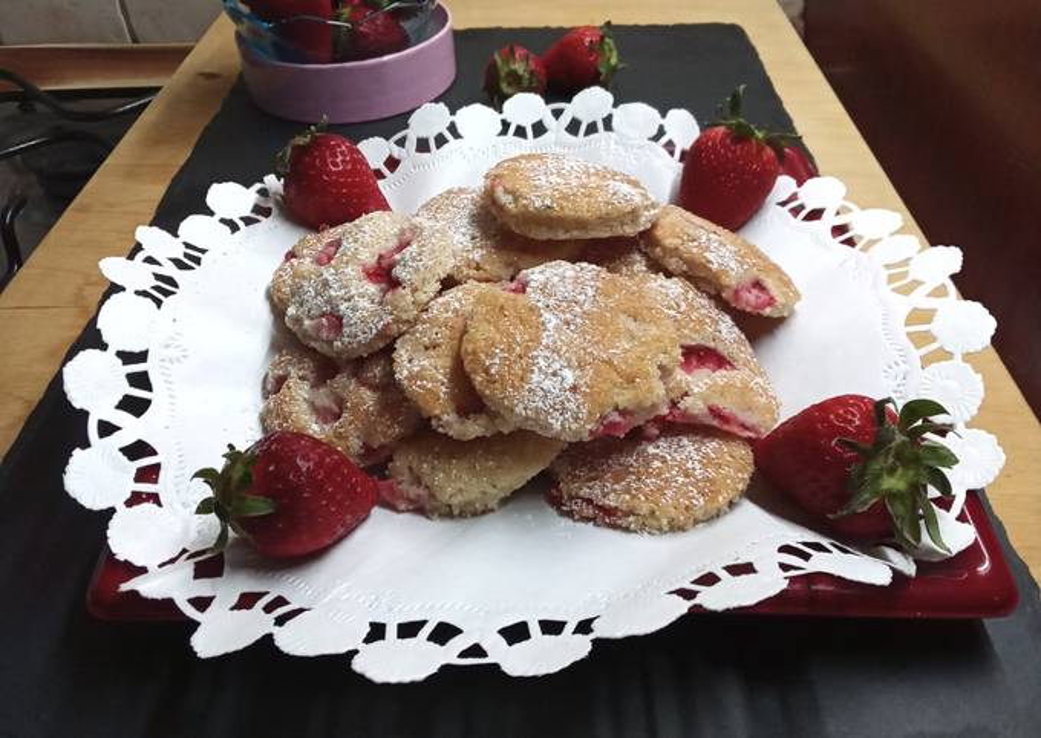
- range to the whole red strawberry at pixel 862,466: 318 mm.
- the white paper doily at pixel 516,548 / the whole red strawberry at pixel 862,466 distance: 100 mm.
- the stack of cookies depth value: 346 mm.
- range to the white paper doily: 333 mm.
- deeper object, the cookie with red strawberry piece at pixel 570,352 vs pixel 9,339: Pixel 9,339.
